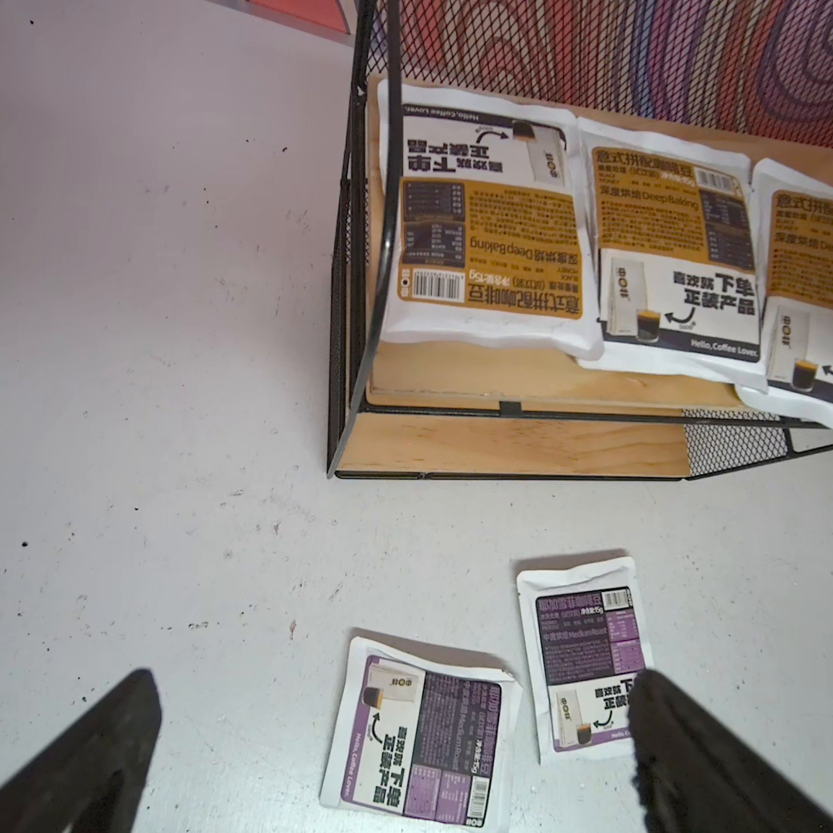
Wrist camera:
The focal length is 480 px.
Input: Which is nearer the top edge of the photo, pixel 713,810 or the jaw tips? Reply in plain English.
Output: The jaw tips are nearer the top of the photo than pixel 713,810.
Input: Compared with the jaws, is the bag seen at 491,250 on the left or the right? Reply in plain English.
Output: The answer is right.
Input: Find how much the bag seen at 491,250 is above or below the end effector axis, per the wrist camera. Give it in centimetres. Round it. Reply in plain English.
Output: Shift 6 cm up to line up.
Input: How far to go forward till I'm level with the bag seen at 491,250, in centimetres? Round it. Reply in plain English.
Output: About 15 cm, forward only.
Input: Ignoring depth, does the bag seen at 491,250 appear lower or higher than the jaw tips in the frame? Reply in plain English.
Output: In the frame, the bag seen at 491,250 appears higher than the jaw tips.
